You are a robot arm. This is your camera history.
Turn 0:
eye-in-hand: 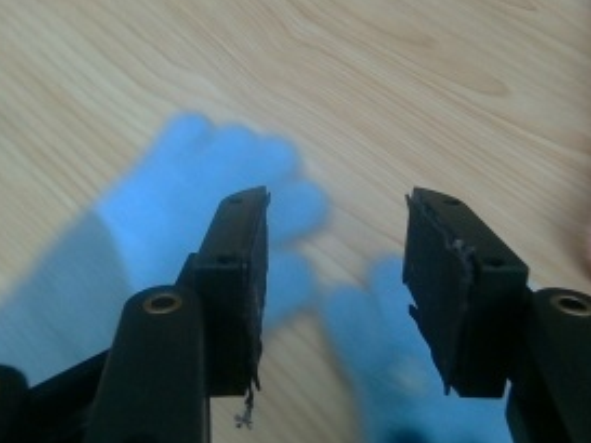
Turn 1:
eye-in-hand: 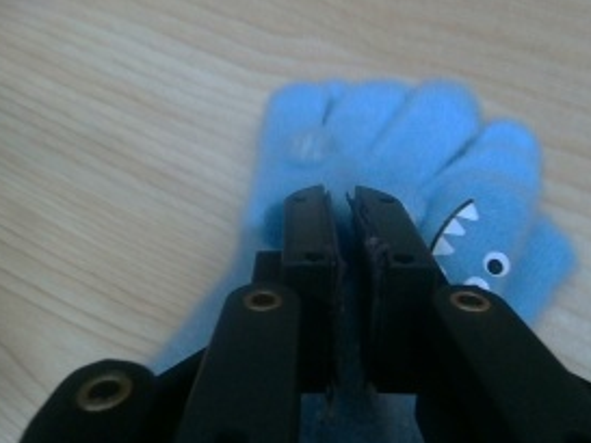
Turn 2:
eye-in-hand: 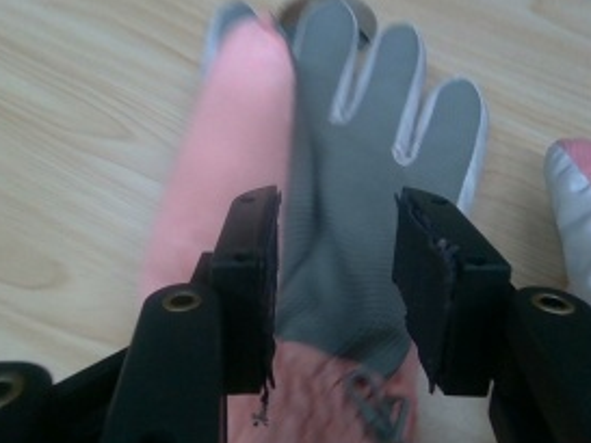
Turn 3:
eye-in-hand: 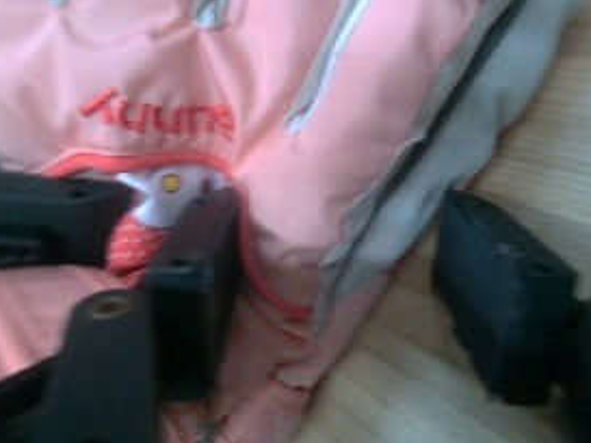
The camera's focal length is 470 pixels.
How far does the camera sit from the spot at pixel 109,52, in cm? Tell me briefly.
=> Looks like 9.8 centimetres.
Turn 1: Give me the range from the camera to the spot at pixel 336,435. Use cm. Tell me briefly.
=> The camera is 8.7 centimetres from the spot at pixel 336,435.
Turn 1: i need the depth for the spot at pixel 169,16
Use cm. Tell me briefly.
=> 18.0 centimetres or so.
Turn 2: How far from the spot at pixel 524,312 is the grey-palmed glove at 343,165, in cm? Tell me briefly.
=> They're about 12.7 centimetres apart.
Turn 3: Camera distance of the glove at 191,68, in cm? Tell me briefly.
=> 9.7 centimetres, roughly.
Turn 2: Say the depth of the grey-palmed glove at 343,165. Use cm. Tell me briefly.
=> Somewhere near 18.8 centimetres.
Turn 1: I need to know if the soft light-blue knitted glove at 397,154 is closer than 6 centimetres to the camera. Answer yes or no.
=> No.
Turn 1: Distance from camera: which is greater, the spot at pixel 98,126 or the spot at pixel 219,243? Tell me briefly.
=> The spot at pixel 98,126 is deeper.
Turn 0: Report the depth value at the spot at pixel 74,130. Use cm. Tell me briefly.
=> The camera is 18.9 centimetres from the spot at pixel 74,130.
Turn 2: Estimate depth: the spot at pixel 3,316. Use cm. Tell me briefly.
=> It's 16.6 centimetres away.
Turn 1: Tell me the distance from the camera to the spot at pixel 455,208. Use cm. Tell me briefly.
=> About 10.5 centimetres.
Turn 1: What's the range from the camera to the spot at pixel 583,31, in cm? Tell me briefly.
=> Depth: 16.1 centimetres.
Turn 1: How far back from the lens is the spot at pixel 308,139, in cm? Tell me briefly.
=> Approximately 12.3 centimetres.
